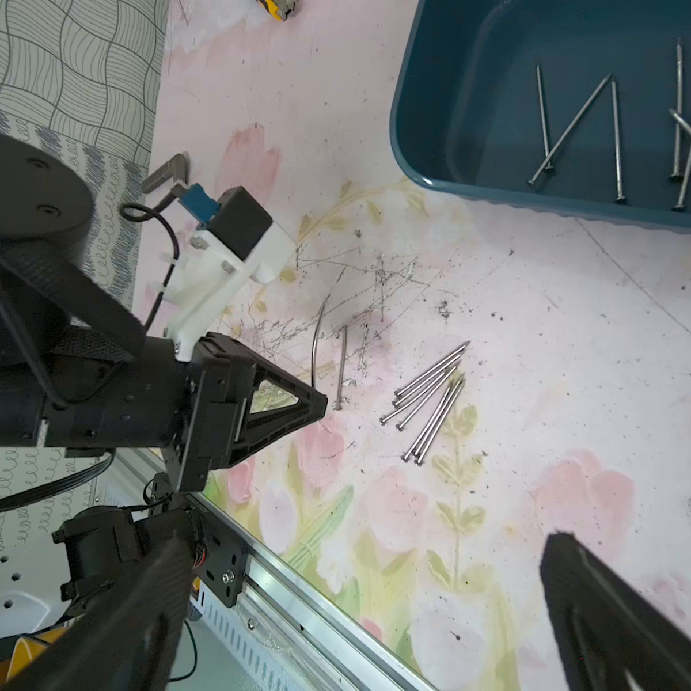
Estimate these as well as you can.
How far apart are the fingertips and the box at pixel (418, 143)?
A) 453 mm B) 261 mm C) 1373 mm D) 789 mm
B)
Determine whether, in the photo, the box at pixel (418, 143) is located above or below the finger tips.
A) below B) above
B)
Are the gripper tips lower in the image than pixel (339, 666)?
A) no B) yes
A)
